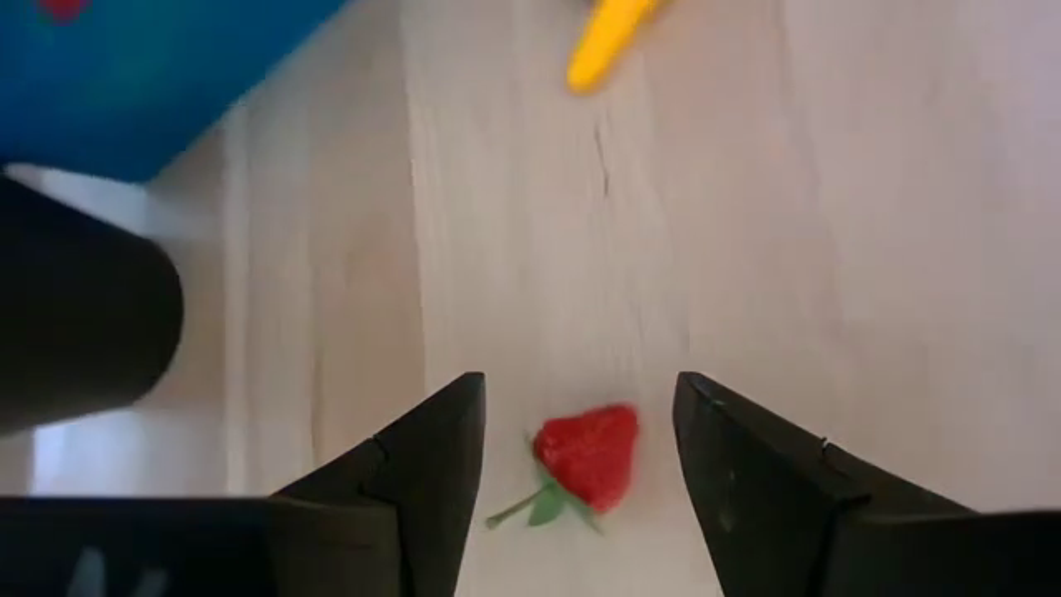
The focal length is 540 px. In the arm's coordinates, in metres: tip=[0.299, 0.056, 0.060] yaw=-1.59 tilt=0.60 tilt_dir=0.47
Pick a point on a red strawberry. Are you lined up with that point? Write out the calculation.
Red strawberry: at (589, 456)
Spot straight below the gripper: (633, 398)
Error right in the picture ≈ -0.013 m
Error up in the picture ≈ -0.018 m
Picture right, in the arm's axes = (cos(yaw), sin(yaw)) = (cos(-1.59), sin(-1.59)) = (-0.019, -1.000)
Picture up, in the arm's axes = (-sin(yaw), cos(yaw)) = (1.000, -0.019)
Move = error right × picture right + error up × picture up = -0.013 × (-0.019, -1.000) + (-0.018) × (1.000, -0.019) = (-0.018, 0.013) m
New position = tip + move = (0.299, 0.056) + (-0.018, 0.013) = (0.281, 0.069) m
Distance to move = √((-0.018)² + 0.013²) = 0.022 m
Lined up (within 0.02 m)? 0.022 ≥ 0.02, so no
